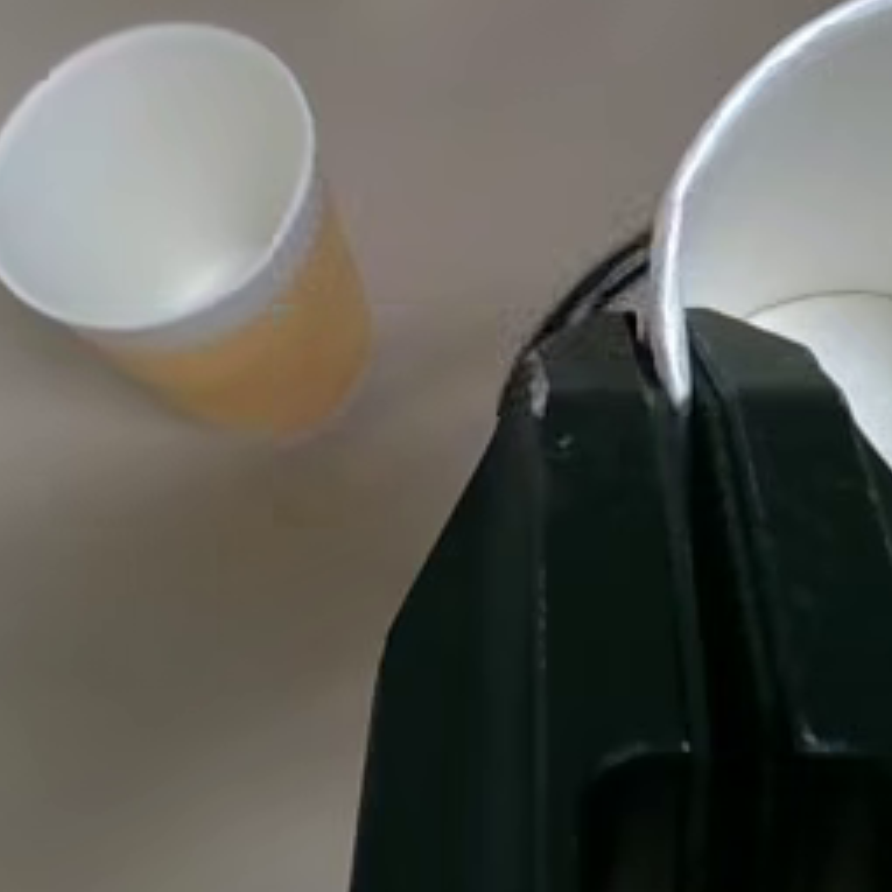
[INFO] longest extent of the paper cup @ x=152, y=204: 9.4 cm
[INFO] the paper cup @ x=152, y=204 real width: 6.6 cm
